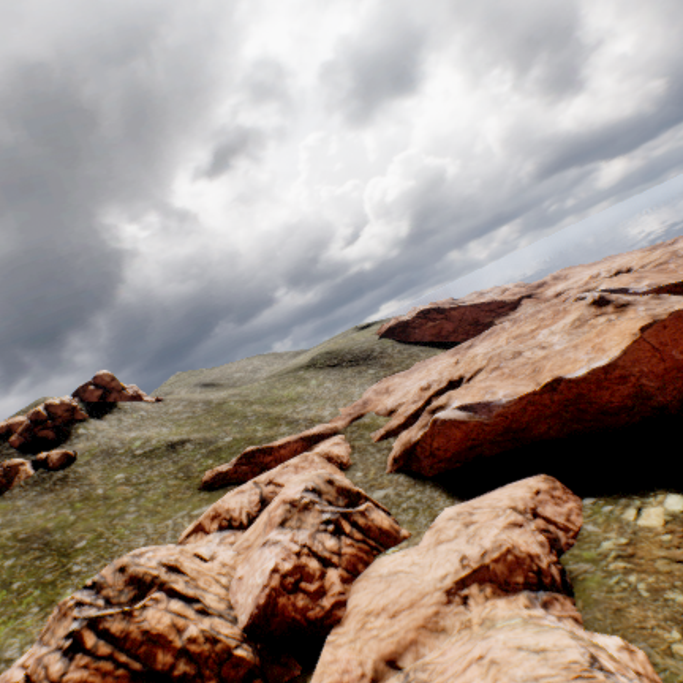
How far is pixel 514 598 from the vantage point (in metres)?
30.8

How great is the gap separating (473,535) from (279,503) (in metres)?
15.0

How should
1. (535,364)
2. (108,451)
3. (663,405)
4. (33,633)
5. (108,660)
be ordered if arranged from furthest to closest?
1. (108,451)
2. (535,364)
3. (663,405)
4. (33,633)
5. (108,660)

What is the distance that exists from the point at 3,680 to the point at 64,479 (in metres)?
39.5

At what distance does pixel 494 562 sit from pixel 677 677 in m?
9.14

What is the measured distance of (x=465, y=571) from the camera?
32.5 meters

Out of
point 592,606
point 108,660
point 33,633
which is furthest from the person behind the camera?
point 33,633

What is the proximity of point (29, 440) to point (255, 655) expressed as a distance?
58355 mm

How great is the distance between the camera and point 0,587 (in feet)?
145

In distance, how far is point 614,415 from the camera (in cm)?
4909

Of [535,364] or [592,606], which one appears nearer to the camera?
[592,606]

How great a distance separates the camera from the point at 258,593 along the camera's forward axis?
108ft

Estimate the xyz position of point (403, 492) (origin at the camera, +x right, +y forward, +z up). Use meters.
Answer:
(5.46, 48.70, -14.03)

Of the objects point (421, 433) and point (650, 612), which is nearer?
point (650, 612)

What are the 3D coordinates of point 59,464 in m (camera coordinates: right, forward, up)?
(-38.62, 65.95, -16.82)

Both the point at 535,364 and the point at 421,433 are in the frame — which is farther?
the point at 535,364

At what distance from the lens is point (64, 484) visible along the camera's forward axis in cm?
6287

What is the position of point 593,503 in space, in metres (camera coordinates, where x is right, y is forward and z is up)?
(18.62, 41.11, -12.16)

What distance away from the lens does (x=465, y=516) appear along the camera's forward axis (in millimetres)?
38176

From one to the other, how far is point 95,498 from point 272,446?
22.1 meters

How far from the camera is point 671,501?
3932cm

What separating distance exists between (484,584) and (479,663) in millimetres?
8930

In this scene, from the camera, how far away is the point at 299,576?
113 feet
